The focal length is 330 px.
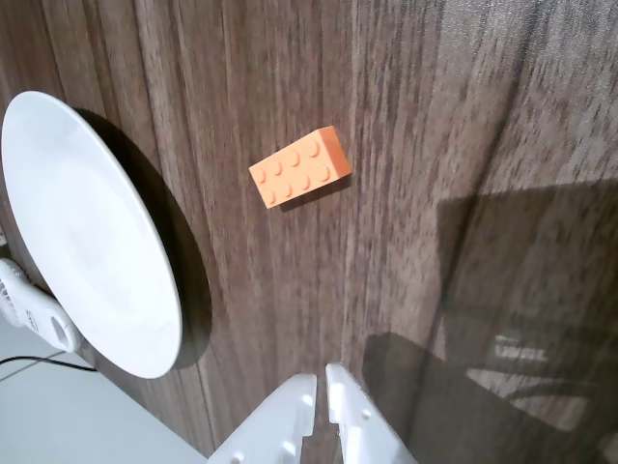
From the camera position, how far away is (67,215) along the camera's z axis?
25.1 cm

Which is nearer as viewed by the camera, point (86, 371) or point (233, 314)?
point (233, 314)

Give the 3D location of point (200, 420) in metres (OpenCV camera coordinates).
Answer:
(-0.063, 0.129, 0.260)

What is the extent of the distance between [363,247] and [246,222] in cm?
5.6

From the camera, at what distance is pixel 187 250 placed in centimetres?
18.7

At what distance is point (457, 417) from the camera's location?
0.121m

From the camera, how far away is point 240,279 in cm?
16.8

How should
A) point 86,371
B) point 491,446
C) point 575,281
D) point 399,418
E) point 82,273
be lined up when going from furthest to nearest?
point 86,371 → point 82,273 → point 399,418 → point 491,446 → point 575,281

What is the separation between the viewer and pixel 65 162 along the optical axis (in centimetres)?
21.6

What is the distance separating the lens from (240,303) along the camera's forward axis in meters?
0.175

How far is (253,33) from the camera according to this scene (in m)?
0.116

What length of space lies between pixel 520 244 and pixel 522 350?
0.033 m

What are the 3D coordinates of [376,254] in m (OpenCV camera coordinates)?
(0.033, 0.000, 0.117)

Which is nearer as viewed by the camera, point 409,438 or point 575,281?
point 575,281

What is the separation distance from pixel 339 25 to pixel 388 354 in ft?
0.369

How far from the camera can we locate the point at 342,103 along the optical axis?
0.106 meters

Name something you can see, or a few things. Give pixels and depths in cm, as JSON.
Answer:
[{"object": "orange brick", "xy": [300, 168], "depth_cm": 11.1}]

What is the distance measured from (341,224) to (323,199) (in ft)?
0.037
